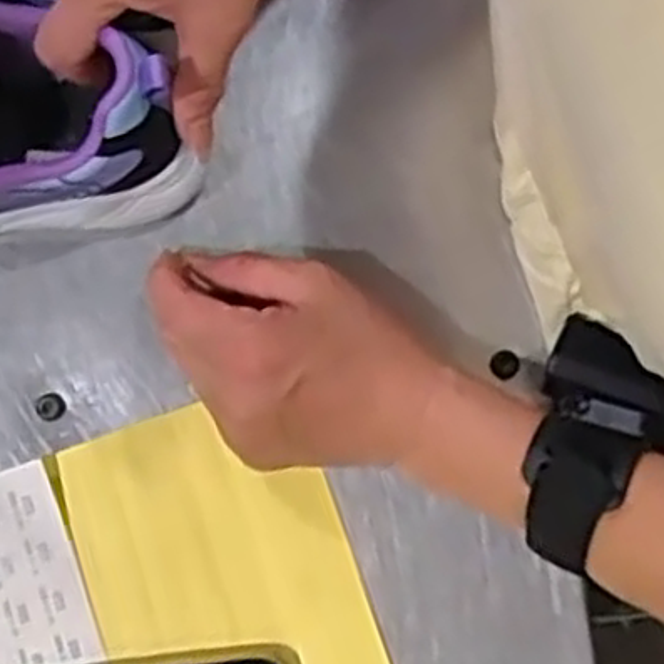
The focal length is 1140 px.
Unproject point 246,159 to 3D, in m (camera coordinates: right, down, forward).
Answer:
(-0.037, -0.074, 0.479)

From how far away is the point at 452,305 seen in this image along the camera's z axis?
1.620 feet

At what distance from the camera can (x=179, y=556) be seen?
0.467 m

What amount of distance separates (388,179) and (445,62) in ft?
0.187

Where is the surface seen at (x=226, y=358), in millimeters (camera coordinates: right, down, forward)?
(-39, 9, 419)

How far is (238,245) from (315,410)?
9.6cm

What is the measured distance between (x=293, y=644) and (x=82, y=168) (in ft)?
0.671

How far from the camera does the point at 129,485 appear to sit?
465mm

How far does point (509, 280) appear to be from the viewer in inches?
19.54

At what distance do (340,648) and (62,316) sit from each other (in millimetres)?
175

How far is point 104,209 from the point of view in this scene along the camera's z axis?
449 millimetres

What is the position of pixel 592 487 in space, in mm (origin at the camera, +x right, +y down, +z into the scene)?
(88, 51, 395)

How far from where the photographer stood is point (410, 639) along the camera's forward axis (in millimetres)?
471

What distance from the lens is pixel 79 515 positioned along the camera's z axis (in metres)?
0.464

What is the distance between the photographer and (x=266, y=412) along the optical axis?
41.8 centimetres

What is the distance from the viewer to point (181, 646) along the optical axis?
1.523ft
